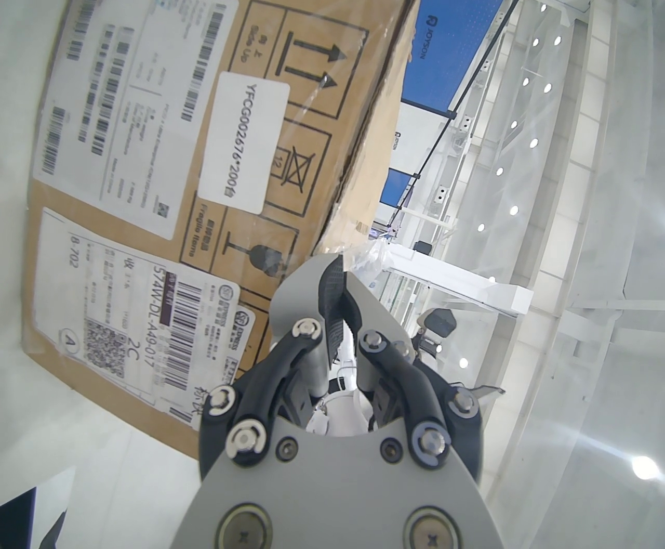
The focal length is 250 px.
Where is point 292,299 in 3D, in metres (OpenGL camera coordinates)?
(-0.018, -0.009, -0.096)

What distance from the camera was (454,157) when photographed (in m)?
5.54

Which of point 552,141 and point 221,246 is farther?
point 552,141

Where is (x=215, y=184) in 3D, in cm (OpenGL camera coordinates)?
(-5.1, 3.7, -10.0)

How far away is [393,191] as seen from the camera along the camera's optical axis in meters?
4.17

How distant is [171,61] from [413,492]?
0.536 ft

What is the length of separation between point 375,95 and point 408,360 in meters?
0.10

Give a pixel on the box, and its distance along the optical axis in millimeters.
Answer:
(156, 130), 100 millimeters

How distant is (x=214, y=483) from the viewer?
5.3cm

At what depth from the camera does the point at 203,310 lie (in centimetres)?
11.1

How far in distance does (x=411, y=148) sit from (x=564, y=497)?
527.5 centimetres

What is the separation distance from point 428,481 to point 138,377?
0.465ft

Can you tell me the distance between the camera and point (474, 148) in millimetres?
5820

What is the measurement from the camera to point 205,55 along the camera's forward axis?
0.09m

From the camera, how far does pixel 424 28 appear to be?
1831mm

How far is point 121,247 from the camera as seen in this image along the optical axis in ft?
0.36

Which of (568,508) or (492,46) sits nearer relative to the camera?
(492,46)

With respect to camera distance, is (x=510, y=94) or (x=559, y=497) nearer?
(x=559, y=497)
